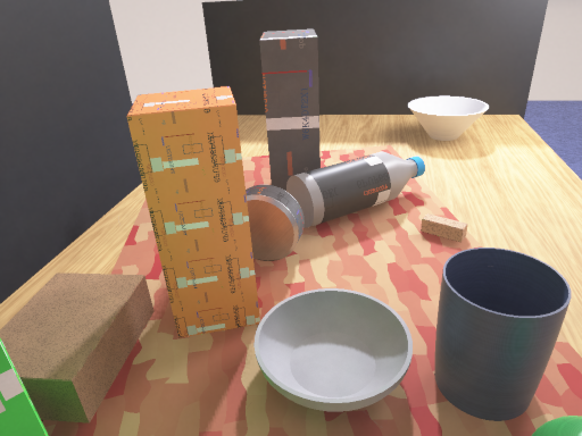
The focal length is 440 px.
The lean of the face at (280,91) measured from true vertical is 0°.
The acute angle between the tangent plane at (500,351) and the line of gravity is 1°.
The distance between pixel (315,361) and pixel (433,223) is 25.3 cm.
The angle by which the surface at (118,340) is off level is 90°.
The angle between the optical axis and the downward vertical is 62°.
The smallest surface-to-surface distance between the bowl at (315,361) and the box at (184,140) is 2.1 cm.
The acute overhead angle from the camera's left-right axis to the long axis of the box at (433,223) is 37°.
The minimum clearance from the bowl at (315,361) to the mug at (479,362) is 1.7 cm.
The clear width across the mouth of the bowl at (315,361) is 11.7 cm.
